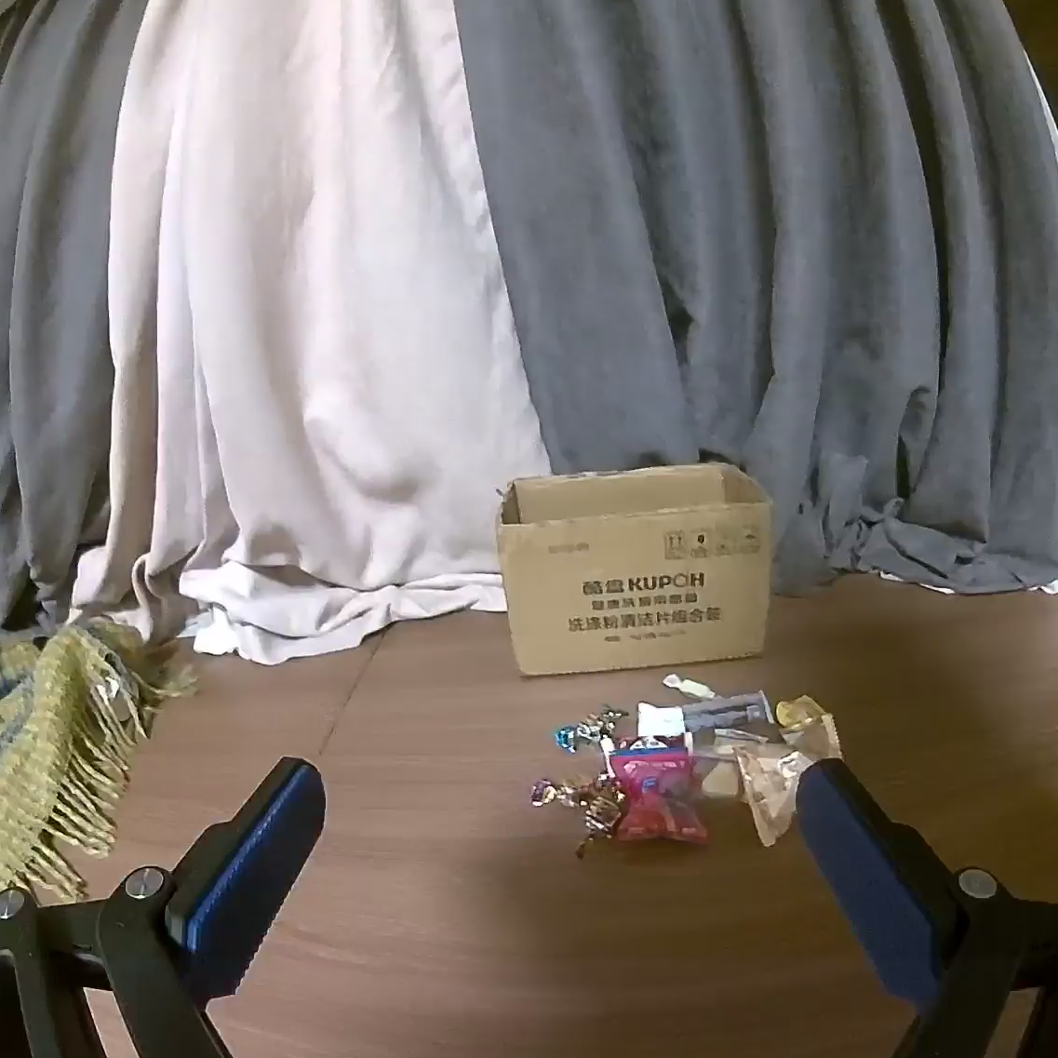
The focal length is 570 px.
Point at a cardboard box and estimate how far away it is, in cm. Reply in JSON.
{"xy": [637, 573], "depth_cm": 46.6}
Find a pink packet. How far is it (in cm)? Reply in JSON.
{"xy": [656, 796], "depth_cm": 33.7}
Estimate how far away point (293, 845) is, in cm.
8.7
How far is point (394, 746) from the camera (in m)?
0.44
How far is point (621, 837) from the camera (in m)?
0.33
